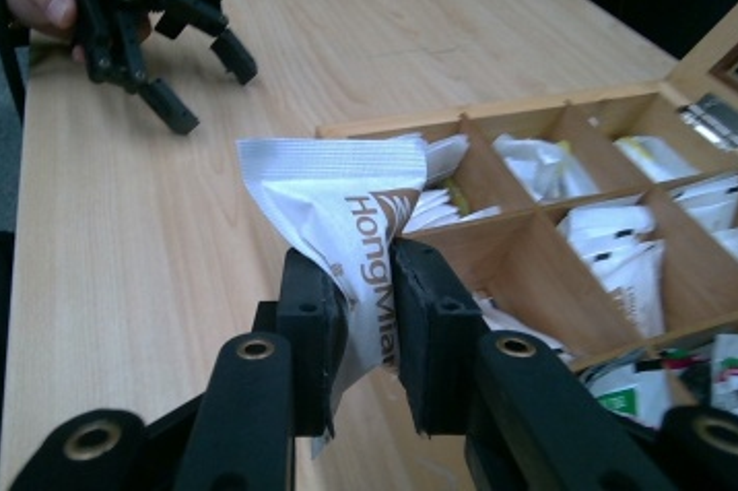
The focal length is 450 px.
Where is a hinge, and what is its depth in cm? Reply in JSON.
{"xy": [710, 116], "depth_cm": 25.9}
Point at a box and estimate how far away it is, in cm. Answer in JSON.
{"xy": [516, 263], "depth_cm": 21.8}
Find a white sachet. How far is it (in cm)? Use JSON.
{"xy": [334, 188], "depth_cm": 9.8}
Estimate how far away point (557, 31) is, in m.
0.472
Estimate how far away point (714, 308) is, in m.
0.199
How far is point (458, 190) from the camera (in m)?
0.252
